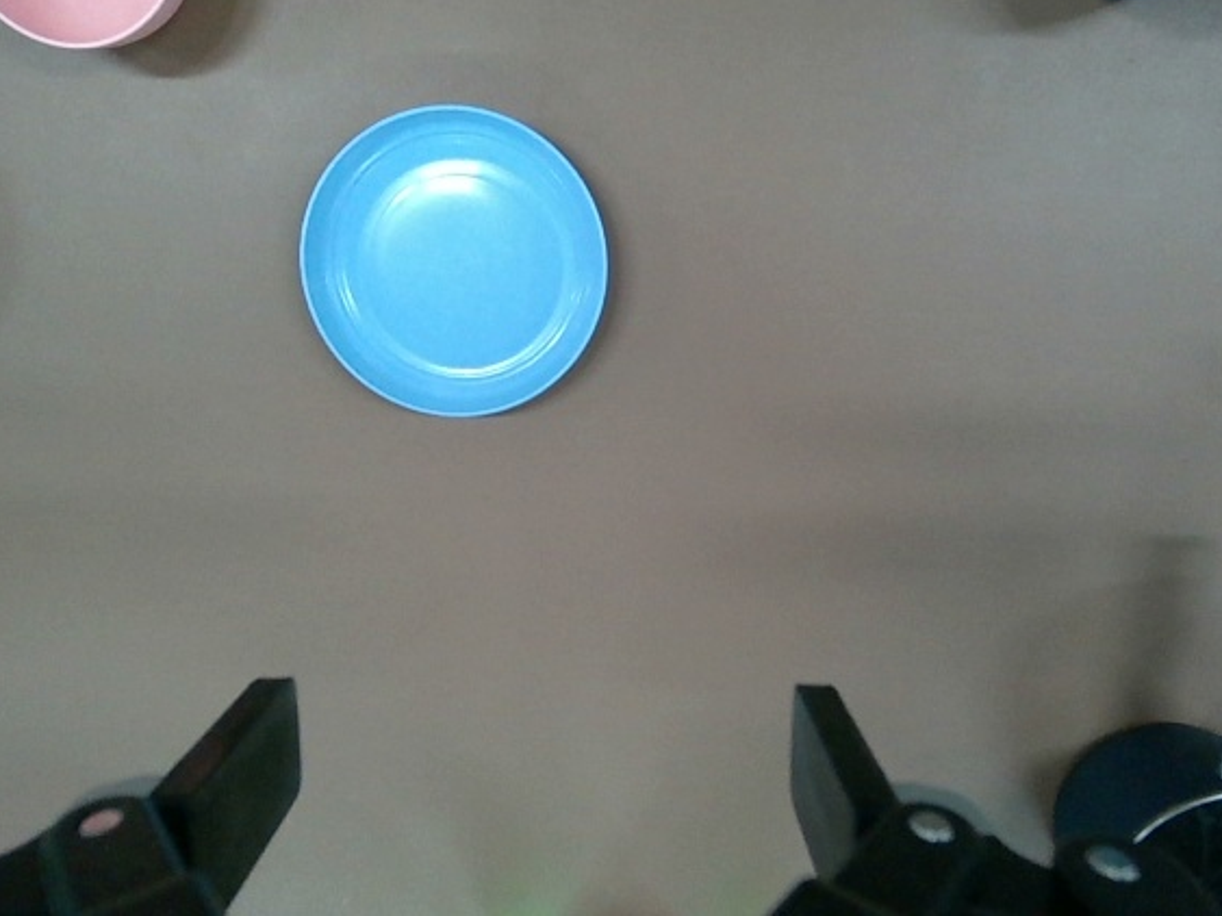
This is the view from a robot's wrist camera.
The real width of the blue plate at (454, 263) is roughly 20.1 cm.
